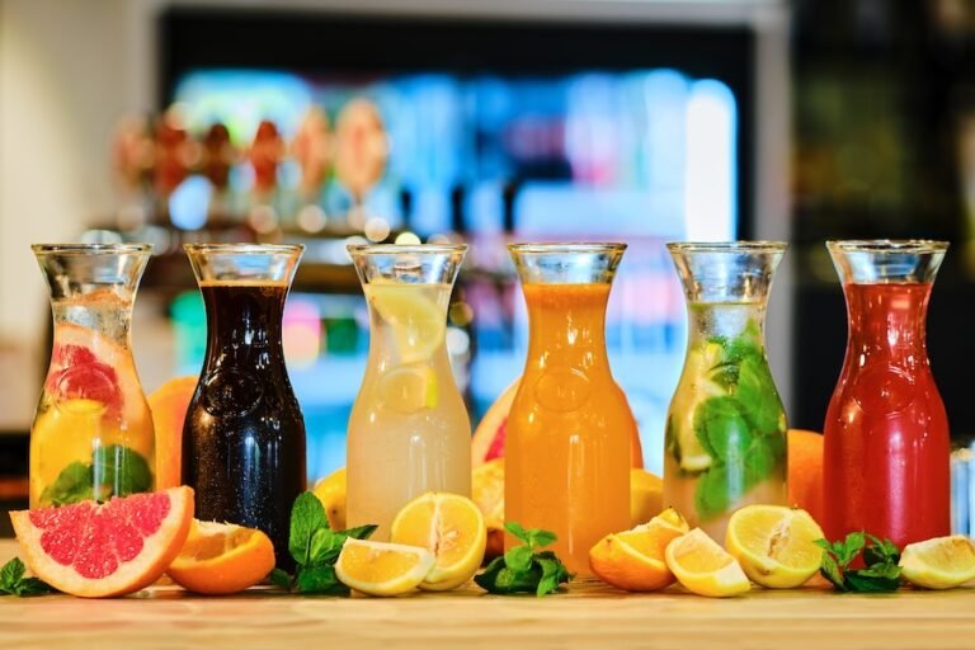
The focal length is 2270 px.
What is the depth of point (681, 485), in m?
1.423
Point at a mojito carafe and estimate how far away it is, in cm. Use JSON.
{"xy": [725, 389], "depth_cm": 142.2}
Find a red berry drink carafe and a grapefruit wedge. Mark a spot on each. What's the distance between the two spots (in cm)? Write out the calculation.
Red berry drink carafe: at (886, 400), depth ≈ 141.6 cm
Grapefruit wedge: at (106, 541), depth ≈ 135.2 cm
Gap in the image plane ≈ 48.3 cm
Depth gap = 141.6 - 135.2 = 6.4 cm
Straight-line distance = √(gap in the image plane² + depth gap²) = √(48.3² + 6.4²) = 48.7 cm
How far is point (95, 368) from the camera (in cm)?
141.8
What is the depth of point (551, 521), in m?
1.405
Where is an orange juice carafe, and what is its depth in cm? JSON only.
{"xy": [568, 404], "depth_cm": 141.4}
